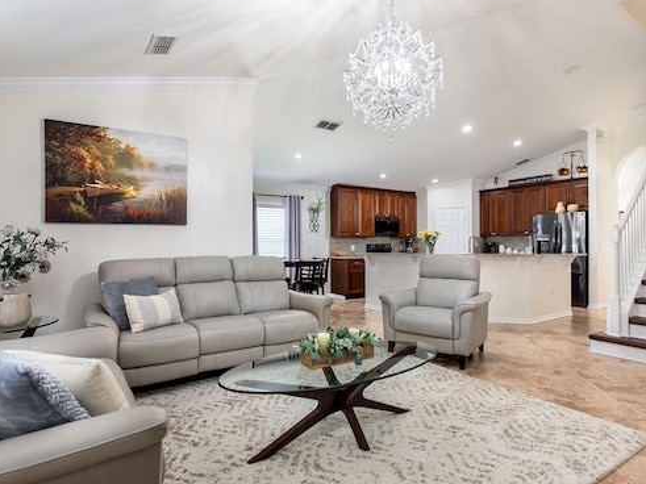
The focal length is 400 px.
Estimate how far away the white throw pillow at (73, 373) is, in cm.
123.0
